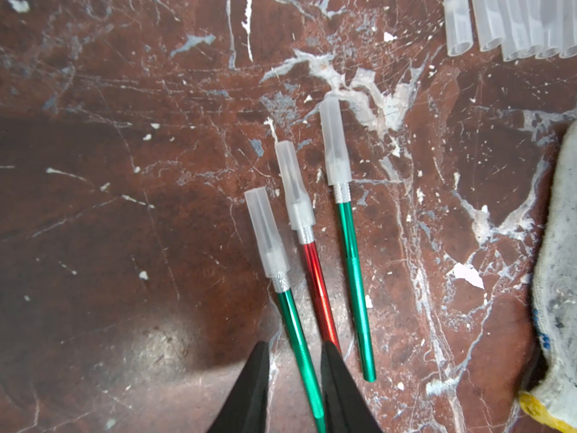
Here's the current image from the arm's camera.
| the spot at pixel <184, 306> depth | 4.7 inches |
| distance camera to the outer green knife @ <289, 312> | 4.8 inches |
| depth to the spot at pixel <187, 275> | 4.7 inches |
| the spot at pixel <307, 189>/the spot at pixel <491, 381> closer to camera | the spot at pixel <307, 189> |
| far object the spot at pixel <26, 246> vs the spot at pixel <461, 124> | the spot at pixel <461, 124> |
| the spot at pixel <479, 116> distance from lens | 6.1 inches |
| d(the spot at pixel <307, 189>, the outer green knife @ <289, 312>) | 2.4 inches |
